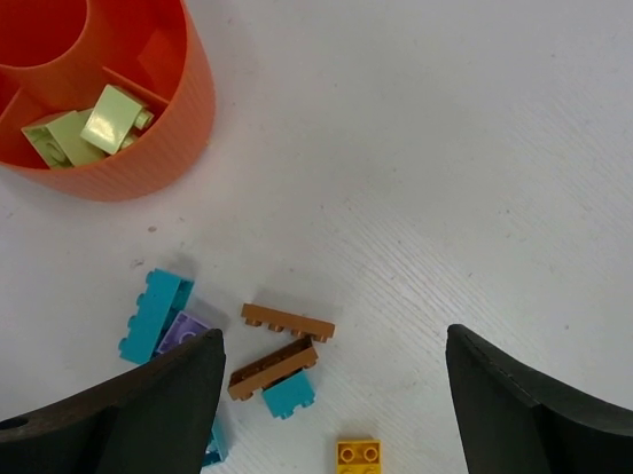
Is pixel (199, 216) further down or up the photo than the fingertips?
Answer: up
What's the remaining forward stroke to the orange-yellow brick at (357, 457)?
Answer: 0.025 m
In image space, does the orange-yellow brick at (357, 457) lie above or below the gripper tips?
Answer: below
